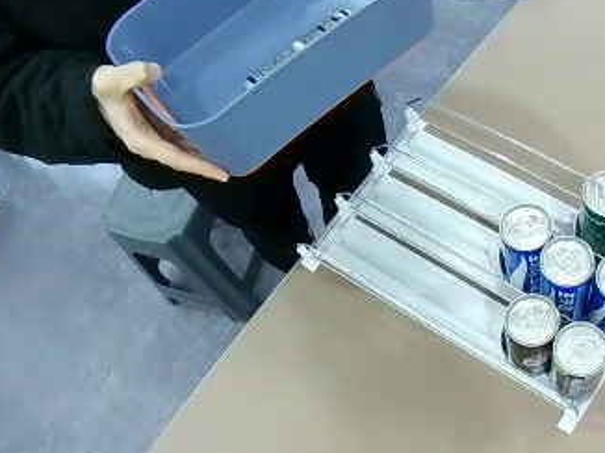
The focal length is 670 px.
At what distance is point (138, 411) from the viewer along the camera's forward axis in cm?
182.5

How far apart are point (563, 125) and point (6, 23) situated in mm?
678

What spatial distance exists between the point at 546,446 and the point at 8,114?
2.230ft

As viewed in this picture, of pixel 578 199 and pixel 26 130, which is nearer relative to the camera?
pixel 26 130

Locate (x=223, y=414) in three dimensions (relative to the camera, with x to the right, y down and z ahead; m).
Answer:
(-0.098, 0.223, 0.774)

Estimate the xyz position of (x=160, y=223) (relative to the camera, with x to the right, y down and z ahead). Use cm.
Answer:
(-33.3, -1.1, 154.0)

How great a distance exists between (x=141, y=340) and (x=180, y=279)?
0.242m

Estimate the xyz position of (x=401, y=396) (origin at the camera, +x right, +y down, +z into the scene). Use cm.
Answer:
(10.9, 18.8, 71.5)

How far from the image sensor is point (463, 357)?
71.3 cm

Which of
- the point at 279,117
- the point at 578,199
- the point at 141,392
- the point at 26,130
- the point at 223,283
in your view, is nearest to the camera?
the point at 279,117

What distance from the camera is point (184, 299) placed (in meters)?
1.896

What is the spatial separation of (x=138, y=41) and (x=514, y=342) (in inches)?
18.59

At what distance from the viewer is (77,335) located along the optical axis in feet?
6.579

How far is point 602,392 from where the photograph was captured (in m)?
0.644

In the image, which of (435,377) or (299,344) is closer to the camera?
(435,377)

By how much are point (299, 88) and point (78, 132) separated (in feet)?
0.756

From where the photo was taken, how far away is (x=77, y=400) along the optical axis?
1.904 metres

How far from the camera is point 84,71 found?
24.92 inches

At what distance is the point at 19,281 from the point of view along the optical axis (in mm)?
2180

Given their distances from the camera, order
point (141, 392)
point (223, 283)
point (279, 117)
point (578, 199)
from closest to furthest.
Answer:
1. point (279, 117)
2. point (578, 199)
3. point (223, 283)
4. point (141, 392)

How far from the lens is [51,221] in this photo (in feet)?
7.376

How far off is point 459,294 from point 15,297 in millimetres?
1846

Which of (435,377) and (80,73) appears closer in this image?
(80,73)
